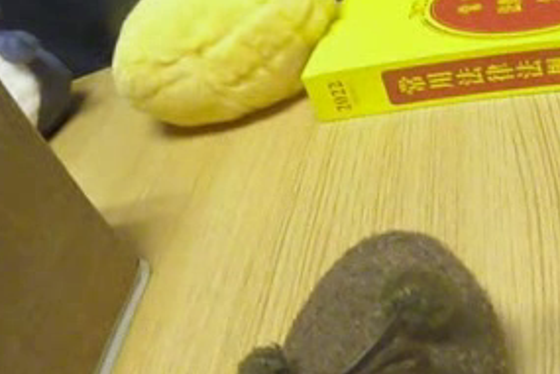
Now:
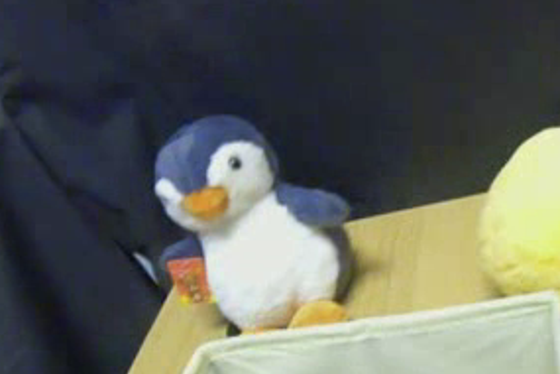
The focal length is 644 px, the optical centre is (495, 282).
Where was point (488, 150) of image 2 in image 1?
out of view
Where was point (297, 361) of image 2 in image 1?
out of view
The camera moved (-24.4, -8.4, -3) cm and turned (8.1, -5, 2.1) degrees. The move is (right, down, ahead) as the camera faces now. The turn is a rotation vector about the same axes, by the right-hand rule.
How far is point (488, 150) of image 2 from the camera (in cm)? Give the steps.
Same point in image 1: out of view, so can't triangulate
Estimated depth: about 71.4 cm
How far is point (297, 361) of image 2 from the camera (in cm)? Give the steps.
Same point in image 1: out of view, so can't triangulate
Estimated depth: about 31.5 cm
